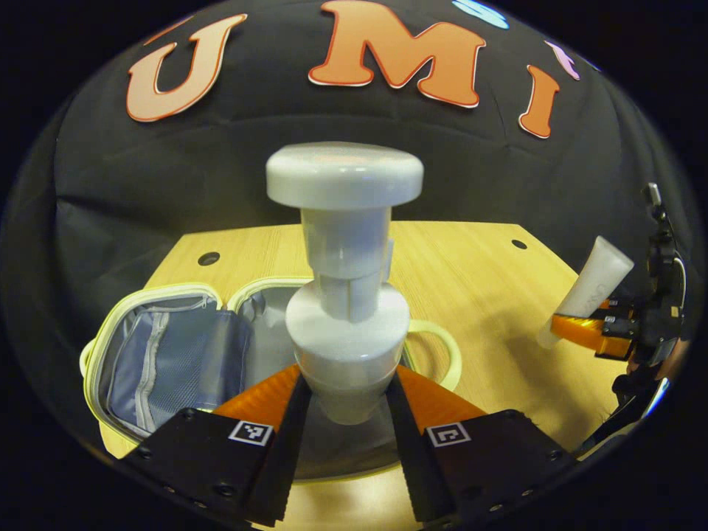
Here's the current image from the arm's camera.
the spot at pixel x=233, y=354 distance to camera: 0.24 m
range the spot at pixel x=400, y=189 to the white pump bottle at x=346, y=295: 0.04 m
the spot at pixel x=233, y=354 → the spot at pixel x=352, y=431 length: 0.17 m
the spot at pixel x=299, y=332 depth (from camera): 0.08 m
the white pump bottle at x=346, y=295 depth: 0.08 m
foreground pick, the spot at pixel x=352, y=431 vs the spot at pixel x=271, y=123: The spot at pixel x=352, y=431
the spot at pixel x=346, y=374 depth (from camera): 0.08 m
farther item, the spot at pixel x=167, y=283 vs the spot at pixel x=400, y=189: The spot at pixel x=167, y=283
